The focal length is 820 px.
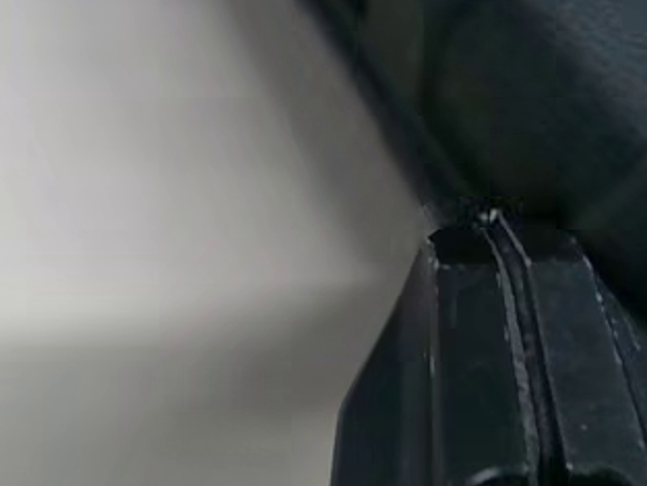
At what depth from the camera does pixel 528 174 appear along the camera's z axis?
0.278 feet

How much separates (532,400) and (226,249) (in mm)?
62

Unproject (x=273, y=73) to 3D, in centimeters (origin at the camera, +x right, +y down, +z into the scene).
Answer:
(-0.8, -2.6, 12.8)

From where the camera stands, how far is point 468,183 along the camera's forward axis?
0.097 meters

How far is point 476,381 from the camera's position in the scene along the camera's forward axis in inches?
2.50

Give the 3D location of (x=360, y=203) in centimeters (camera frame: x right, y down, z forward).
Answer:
(0.5, -0.6, 11.6)

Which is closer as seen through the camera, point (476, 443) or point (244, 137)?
point (476, 443)

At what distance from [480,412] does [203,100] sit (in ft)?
0.262

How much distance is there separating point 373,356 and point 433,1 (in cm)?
3.9

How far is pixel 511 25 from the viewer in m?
0.079

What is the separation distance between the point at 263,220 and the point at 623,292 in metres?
0.054

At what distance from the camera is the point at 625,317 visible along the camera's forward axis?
0.229ft

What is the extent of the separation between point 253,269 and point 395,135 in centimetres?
2.8

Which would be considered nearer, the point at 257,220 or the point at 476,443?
the point at 476,443

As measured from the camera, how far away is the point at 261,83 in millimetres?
127

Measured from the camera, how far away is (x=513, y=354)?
6.6cm

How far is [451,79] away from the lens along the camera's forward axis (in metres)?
0.089

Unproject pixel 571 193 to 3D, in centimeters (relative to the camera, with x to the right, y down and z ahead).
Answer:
(2.5, -0.5, 8.1)

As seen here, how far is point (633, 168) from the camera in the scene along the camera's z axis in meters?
0.074
